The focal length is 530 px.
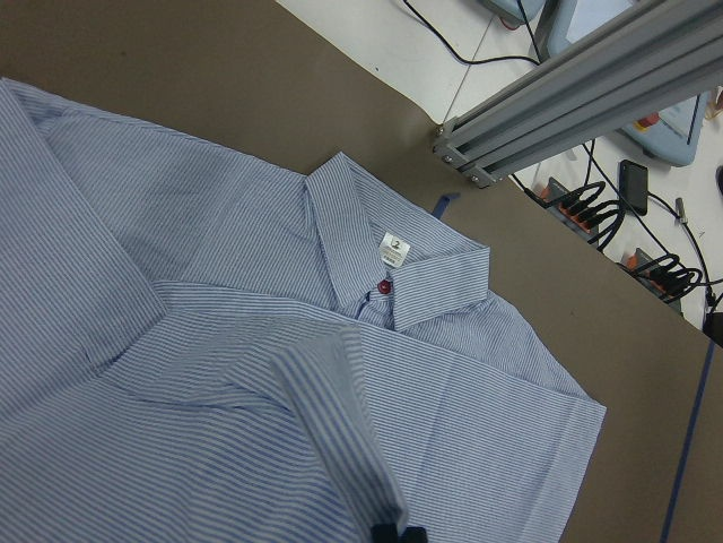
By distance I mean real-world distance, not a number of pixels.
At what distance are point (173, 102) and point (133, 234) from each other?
0.343 feet

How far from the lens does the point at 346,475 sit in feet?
0.56

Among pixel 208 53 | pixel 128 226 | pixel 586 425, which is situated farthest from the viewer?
pixel 586 425

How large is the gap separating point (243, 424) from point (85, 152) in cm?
21.9

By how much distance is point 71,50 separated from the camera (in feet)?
1.19

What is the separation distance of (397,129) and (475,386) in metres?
0.24

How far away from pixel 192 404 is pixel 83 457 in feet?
0.20

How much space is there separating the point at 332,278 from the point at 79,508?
226 millimetres

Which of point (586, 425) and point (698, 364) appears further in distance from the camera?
point (698, 364)

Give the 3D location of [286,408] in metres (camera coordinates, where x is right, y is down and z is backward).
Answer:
(-0.041, 0.072, -0.282)

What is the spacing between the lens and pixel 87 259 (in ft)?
1.14

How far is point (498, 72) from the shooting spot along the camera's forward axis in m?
0.67

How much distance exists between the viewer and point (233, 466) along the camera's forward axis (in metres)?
0.27

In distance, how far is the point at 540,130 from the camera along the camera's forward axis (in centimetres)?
40.0

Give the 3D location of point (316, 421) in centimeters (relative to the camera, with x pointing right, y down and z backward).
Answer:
(-1.5, 4.9, -17.6)

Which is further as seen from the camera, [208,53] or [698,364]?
[698,364]

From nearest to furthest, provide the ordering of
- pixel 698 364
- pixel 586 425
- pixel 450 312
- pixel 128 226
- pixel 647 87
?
pixel 647 87
pixel 128 226
pixel 450 312
pixel 586 425
pixel 698 364

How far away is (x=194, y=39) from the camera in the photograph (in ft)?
1.32

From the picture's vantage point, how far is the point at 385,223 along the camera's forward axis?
1.479ft

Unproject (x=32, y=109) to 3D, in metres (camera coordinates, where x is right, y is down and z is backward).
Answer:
(-0.217, -0.109, -0.344)

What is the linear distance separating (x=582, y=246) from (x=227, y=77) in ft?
1.27

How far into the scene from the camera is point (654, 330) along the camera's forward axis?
587 millimetres

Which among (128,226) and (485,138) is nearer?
(128,226)
